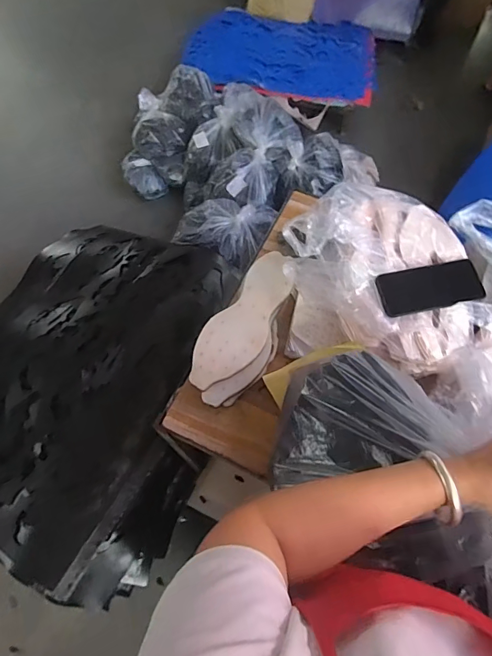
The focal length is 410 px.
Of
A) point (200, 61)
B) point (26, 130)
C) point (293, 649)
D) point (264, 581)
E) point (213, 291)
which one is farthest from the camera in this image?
point (26, 130)

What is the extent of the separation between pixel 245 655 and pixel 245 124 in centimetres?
160.1

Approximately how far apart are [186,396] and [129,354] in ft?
1.272

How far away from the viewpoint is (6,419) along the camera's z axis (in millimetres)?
958

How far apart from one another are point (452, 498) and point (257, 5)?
2455 millimetres

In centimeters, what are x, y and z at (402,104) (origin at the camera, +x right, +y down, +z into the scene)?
(75.7, -108.4, 200.9)

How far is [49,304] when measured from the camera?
111.5 centimetres

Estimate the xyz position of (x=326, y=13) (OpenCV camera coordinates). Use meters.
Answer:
(0.399, -1.565, 2.063)

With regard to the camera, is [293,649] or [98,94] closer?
[293,649]

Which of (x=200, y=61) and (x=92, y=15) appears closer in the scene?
(x=200, y=61)

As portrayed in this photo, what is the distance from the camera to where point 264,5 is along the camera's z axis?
203.7 centimetres

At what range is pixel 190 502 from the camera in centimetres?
108.4

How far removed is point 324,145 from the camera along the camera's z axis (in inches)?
62.22

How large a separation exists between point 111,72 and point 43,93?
35.7 centimetres

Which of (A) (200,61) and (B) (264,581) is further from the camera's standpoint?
(A) (200,61)

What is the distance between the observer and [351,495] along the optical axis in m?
0.380

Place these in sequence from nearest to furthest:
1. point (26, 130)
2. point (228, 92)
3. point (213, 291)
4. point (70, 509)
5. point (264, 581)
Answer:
point (264, 581) < point (70, 509) < point (213, 291) < point (228, 92) < point (26, 130)

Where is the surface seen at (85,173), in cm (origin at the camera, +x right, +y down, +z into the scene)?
(-83.1, -79.5, 214.1)

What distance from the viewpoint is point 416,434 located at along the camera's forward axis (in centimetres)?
48.6

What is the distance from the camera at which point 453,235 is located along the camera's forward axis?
705 millimetres

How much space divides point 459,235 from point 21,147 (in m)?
2.114

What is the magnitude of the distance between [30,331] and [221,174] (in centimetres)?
91.5

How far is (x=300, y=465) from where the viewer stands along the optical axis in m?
0.552
